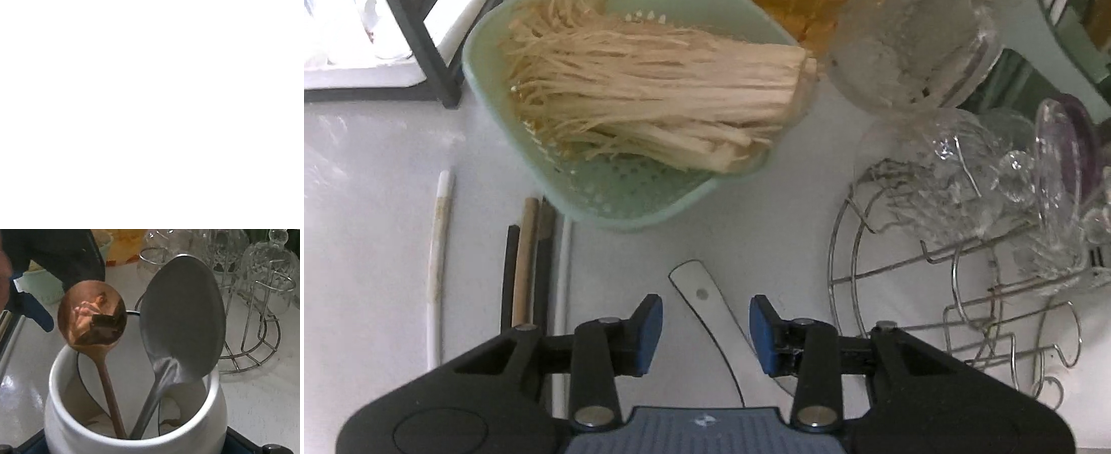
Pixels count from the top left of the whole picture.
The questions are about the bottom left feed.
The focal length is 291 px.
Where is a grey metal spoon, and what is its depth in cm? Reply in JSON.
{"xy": [183, 315], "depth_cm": 10.0}
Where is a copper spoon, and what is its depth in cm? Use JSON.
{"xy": [93, 320], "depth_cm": 11.1}
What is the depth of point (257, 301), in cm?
31.8
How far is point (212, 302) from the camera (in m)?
0.093
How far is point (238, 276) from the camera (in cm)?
31.0
